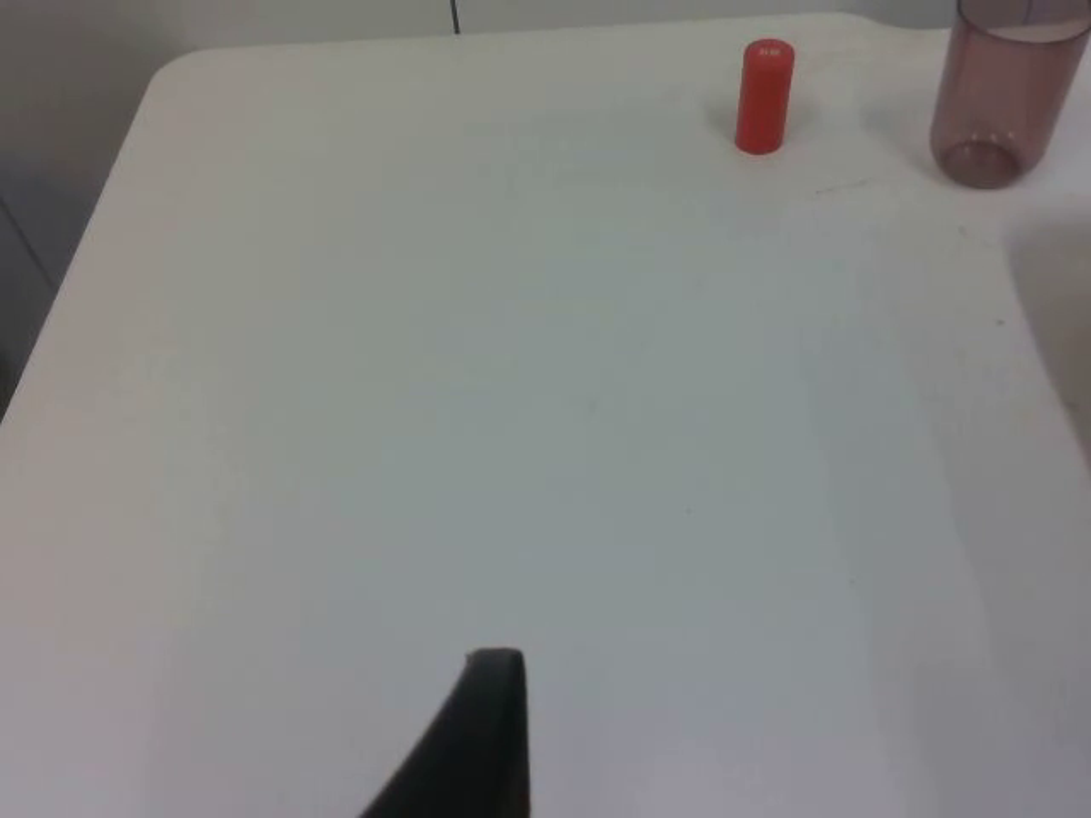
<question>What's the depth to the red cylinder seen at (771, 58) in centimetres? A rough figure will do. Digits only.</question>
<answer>60</answer>
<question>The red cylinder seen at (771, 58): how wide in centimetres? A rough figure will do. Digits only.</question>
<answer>3</answer>
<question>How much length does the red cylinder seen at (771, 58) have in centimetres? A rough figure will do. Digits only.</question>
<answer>7</answer>
